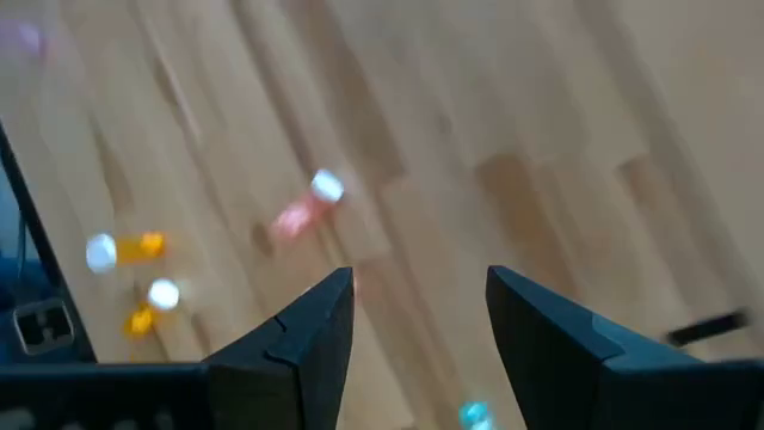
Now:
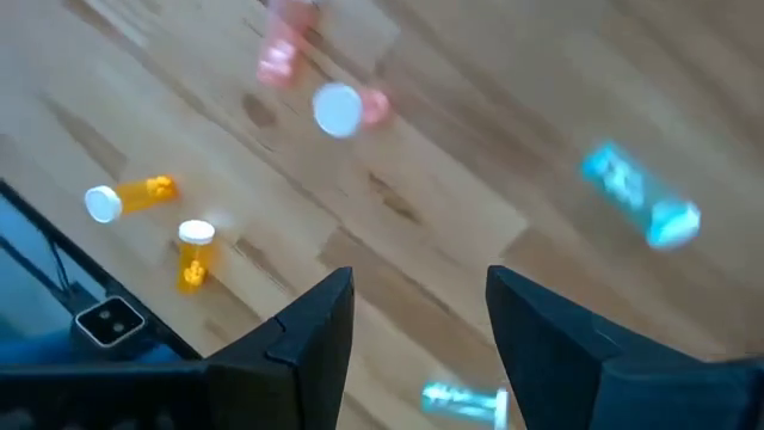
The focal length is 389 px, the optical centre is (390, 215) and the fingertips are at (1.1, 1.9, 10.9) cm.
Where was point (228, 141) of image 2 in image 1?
[225, 245]
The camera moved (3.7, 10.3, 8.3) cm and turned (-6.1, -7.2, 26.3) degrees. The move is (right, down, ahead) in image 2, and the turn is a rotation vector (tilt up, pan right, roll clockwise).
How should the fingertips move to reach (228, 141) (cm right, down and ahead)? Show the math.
Same point in image 1: (225, 245)
Lens distortion: small
Without the rotation = (225, 245) rotated by (6.1, 7.2, -26.3) degrees = (299, 260)
Parallax in y = 260 − 141 = 119 px
Pixels from centre = 260 − 215 = 45 px
Depth = (focal length × move down − pixels from centre × move ahead) / parallax = (389 × 10.3 − 45 × 8.3) / 119 = (4006.7 − 373.5) / 119 = 3633.2 / 119 = 30.5 cm
Right of the camera = (x − centre x) × depth / focal length = (228 − 390) × 30.5 / 389 = -12.7 cm
Down from the camera = (y − centre y) × depth / focal length = (141 − 215) × 30.5 / 389 = -5.8 cm
Offset = (right, down, depth) − fingertips = (-12.7, -5.8, 30.5) − (1.1, 1.9, 10.9) = (-13.8, -7.7, 19.6) cm
If I closed now, would that point be between the fingertips? no
